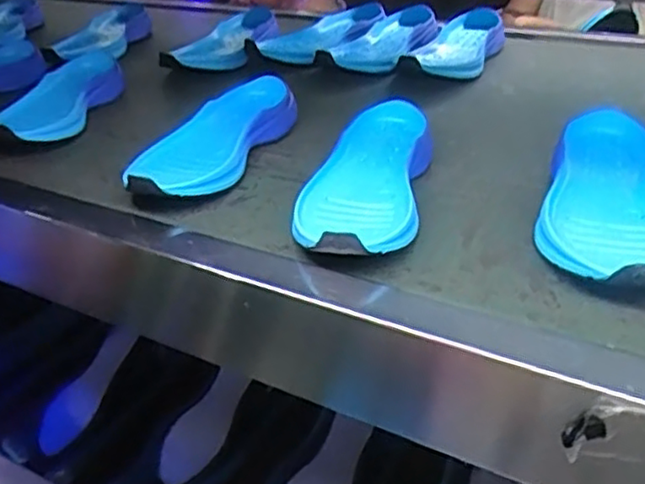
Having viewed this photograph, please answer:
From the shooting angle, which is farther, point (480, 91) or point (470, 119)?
point (480, 91)

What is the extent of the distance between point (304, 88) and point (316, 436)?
46.5 cm

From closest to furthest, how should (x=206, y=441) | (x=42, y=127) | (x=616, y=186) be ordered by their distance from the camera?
(x=616, y=186) < (x=42, y=127) < (x=206, y=441)

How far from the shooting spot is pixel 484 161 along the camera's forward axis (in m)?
0.65

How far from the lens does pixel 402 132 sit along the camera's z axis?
65.4 cm

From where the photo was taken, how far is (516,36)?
3.397 ft

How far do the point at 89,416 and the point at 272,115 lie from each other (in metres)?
0.58

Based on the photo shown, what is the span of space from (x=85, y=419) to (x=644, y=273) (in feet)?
2.75

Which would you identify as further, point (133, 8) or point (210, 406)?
point (133, 8)

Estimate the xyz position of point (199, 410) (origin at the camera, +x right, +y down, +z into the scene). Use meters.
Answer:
(-0.178, 0.243, 0.959)

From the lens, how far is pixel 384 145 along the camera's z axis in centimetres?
63.5

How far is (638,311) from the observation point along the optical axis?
443 mm

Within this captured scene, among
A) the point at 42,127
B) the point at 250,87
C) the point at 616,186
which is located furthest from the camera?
the point at 250,87

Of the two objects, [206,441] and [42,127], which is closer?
[42,127]

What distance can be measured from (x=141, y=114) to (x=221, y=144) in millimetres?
229

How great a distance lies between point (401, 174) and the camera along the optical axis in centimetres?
59.2

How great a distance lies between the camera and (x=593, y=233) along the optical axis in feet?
1.63

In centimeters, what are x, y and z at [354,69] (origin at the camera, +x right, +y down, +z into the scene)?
(4.3, -23.2, 90.5)

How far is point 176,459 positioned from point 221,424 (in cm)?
7.7

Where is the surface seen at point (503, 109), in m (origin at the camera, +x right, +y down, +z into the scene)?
(0.208, -0.153, 0.786)

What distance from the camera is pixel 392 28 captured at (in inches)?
40.81

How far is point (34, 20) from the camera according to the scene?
1.33m

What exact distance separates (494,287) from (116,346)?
2.528 ft
